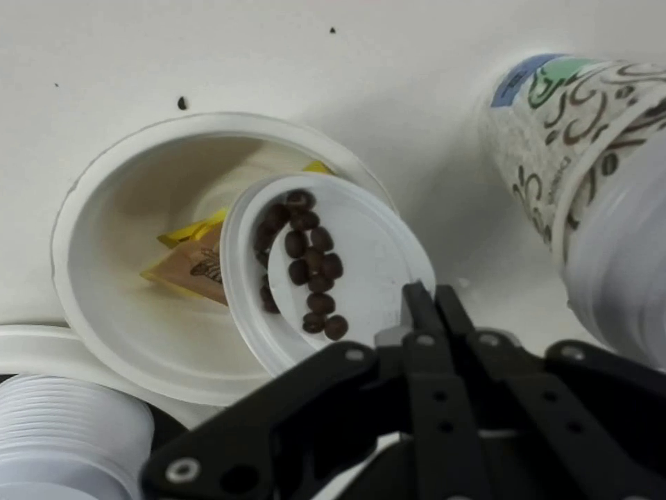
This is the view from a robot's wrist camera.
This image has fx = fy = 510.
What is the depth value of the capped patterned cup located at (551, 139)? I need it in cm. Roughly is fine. The capped patterned cup located at (551, 139) sits about 18 cm away.
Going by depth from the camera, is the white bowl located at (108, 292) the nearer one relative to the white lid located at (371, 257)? no
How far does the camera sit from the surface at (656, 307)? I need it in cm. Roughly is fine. Depth: 14 cm.
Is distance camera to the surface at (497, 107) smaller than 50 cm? yes
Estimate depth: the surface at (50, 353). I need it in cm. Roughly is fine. Roughly 27 cm.
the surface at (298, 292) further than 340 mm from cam no
